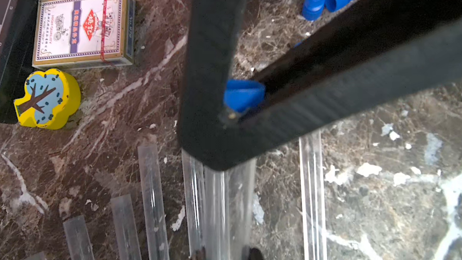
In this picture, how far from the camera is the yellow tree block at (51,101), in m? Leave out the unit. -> 0.223
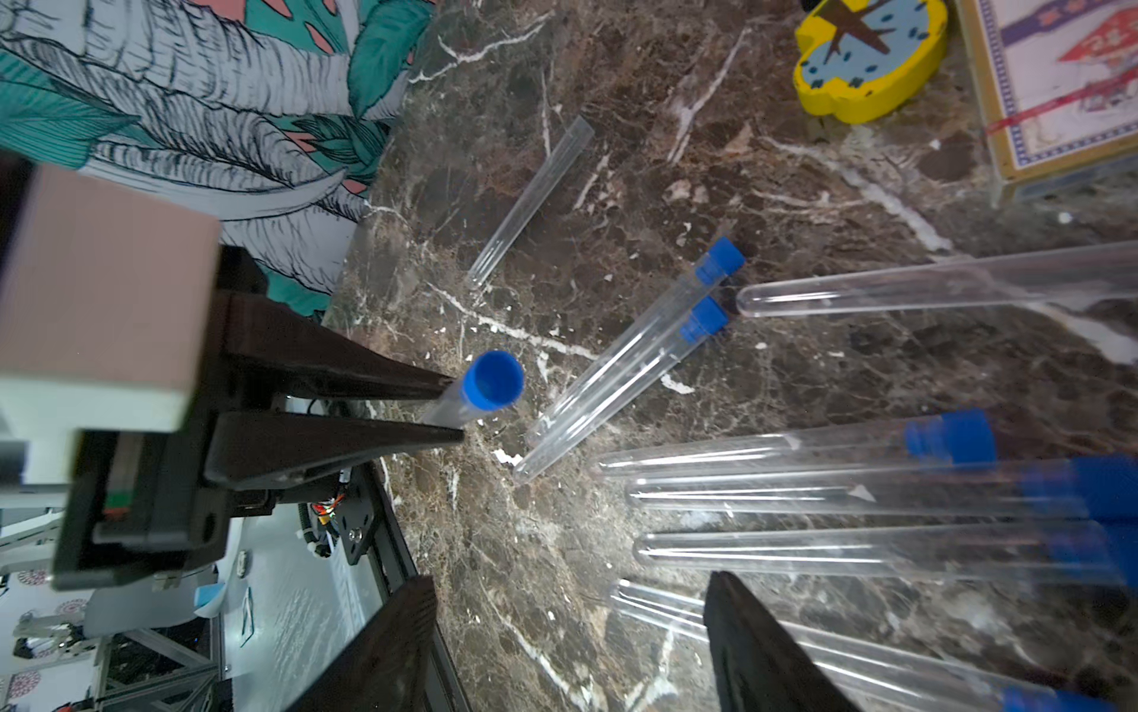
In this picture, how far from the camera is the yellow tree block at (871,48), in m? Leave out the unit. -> 0.158
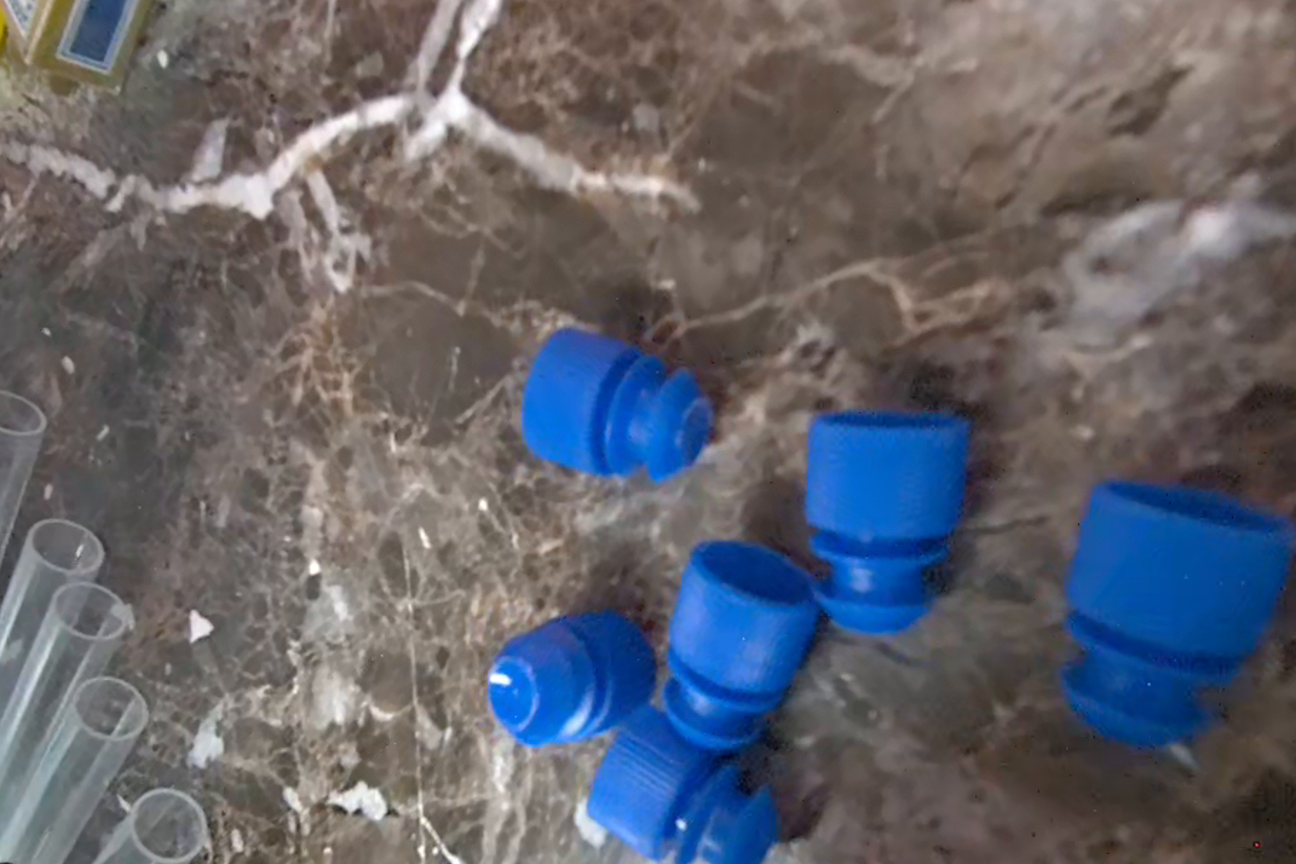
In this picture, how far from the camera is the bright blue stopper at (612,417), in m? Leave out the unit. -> 0.112
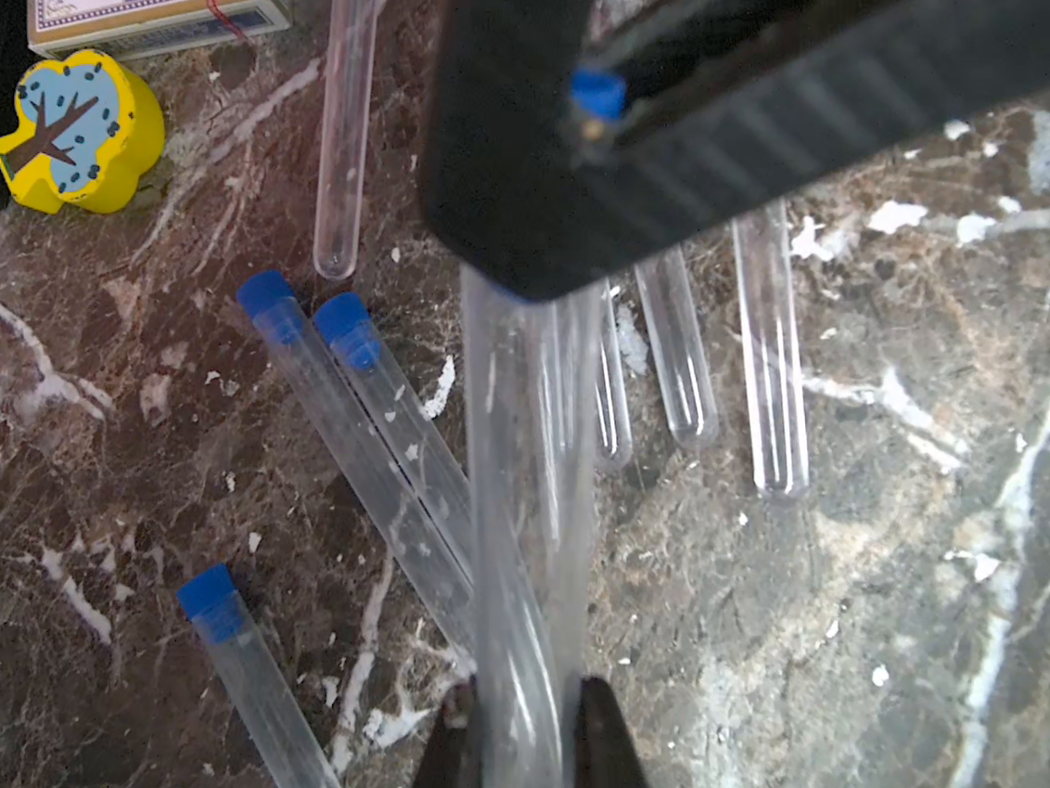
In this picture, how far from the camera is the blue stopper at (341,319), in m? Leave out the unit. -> 0.195
